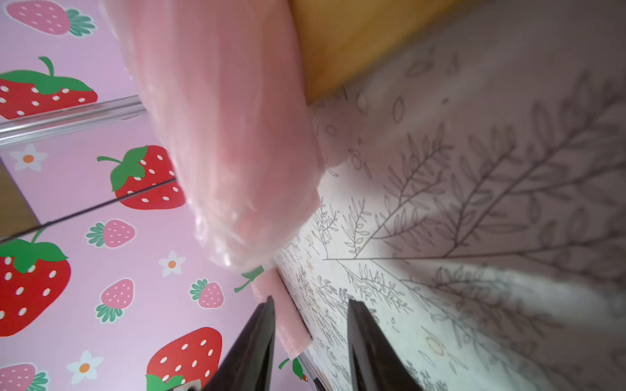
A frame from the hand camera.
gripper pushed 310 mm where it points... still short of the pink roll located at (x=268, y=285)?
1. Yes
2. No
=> 2
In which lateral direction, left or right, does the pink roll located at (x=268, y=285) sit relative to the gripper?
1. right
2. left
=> 2
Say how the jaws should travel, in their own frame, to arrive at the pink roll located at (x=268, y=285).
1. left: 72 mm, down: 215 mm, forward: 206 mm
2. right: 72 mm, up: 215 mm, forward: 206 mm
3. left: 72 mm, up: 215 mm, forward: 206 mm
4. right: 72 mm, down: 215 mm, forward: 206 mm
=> 1
